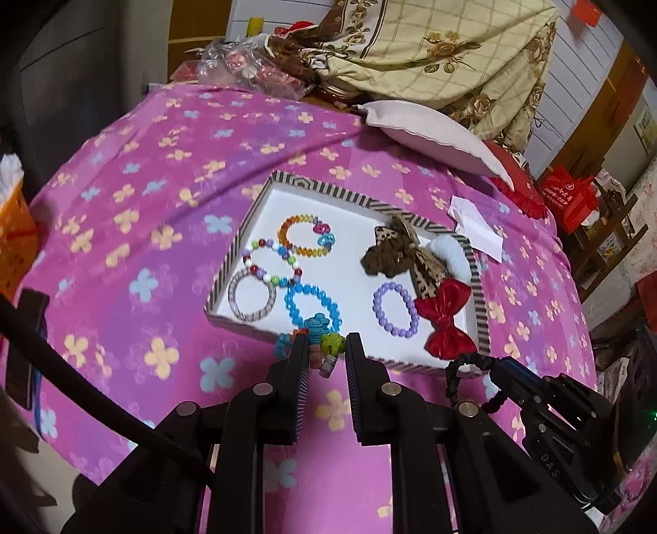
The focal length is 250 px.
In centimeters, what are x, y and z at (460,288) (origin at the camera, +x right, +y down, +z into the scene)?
(17.2, 1.7, 30.0)

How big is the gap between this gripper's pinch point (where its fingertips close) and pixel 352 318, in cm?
15.7

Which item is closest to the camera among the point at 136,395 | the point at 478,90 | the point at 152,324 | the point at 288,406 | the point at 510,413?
the point at 288,406

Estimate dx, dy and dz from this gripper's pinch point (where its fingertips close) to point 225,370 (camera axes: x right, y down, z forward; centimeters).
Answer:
(-10.1, 5.8, 9.0)

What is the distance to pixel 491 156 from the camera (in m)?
0.49

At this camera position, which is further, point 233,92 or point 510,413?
point 233,92

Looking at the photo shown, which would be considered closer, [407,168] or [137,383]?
[137,383]

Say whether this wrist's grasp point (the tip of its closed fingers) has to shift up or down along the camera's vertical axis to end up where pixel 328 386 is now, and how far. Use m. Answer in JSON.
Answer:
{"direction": "down", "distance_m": 0.077}

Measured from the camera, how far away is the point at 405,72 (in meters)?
0.67

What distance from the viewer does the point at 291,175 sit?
13.33 inches

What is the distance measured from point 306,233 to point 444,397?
0.28 m

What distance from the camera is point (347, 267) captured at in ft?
1.05

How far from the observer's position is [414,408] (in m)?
0.06

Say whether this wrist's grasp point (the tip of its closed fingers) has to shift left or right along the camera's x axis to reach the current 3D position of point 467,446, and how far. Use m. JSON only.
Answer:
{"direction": "right", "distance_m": 0.037}

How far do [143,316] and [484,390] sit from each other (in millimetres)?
436

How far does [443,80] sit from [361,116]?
0.39 metres

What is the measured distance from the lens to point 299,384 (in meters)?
0.08

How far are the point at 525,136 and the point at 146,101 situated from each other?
1.41 metres

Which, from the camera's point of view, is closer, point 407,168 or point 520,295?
point 520,295

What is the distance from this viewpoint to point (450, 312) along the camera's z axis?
0.30m

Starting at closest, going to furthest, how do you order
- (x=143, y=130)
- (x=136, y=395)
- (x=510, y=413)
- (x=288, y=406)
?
(x=288, y=406)
(x=136, y=395)
(x=510, y=413)
(x=143, y=130)

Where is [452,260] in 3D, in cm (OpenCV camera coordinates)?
(17.4, -2.2, 32.6)

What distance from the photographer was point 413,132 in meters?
0.44

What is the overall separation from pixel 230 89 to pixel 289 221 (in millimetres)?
578

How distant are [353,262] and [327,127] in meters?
0.40

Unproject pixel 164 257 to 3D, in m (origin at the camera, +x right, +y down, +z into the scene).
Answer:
(-0.199, -0.022, 0.259)

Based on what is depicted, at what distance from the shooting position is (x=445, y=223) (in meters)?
0.44
